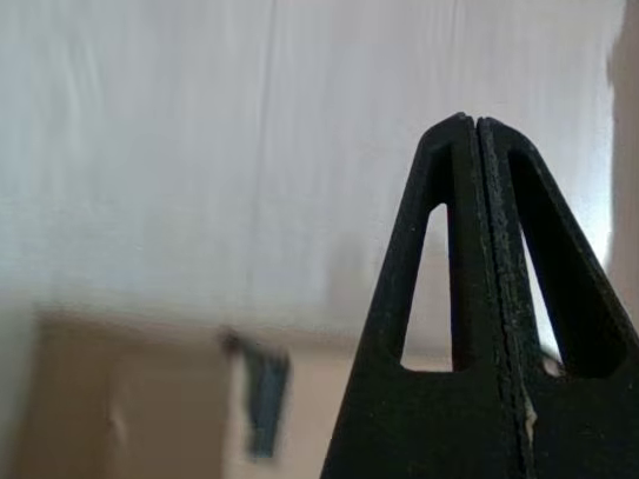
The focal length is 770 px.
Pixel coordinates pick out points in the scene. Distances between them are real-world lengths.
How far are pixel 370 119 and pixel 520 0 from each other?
0.808 ft

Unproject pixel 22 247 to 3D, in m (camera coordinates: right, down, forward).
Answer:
(-0.116, 0.002, 0.318)

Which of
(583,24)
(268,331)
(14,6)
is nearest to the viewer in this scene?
(14,6)

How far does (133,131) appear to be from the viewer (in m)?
0.352

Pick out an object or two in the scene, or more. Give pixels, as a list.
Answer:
- shoebox (126, 450)

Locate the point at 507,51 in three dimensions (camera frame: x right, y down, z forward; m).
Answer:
(0.162, -0.162, 0.632)

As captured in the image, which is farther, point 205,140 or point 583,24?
point 583,24

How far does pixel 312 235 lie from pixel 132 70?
0.154m

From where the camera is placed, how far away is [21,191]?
314mm

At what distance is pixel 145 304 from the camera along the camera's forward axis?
1.216ft

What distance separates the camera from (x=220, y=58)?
15.26 inches

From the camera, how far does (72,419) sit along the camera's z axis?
0.315 metres

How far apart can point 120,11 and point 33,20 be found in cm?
4.2

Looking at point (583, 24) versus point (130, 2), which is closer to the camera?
point (130, 2)

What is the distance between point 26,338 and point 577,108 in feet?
1.983

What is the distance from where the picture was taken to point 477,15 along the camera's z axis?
58.7 cm

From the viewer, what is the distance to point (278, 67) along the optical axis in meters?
0.420

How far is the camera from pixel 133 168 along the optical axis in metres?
0.354
